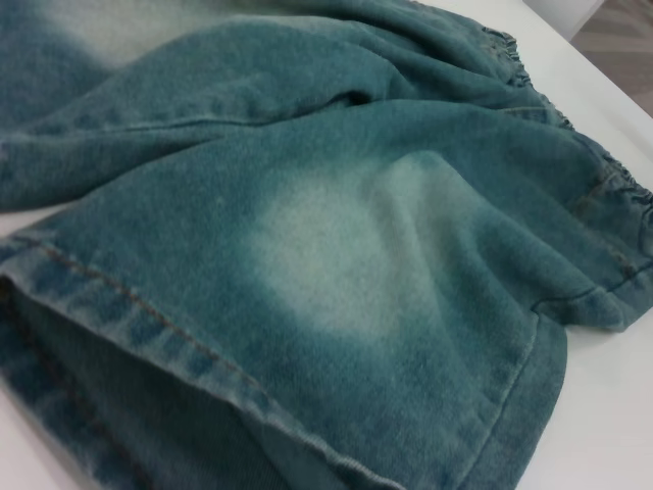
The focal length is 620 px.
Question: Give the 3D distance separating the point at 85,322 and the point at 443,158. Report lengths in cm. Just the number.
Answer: 24.9

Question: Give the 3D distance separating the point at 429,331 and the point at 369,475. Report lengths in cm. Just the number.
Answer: 8.2

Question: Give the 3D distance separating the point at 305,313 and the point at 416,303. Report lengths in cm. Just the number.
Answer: 6.4

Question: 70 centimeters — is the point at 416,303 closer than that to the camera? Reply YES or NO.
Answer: YES.

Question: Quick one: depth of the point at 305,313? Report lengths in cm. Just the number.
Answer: 24.6

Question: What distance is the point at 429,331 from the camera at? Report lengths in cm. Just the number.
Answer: 27.7

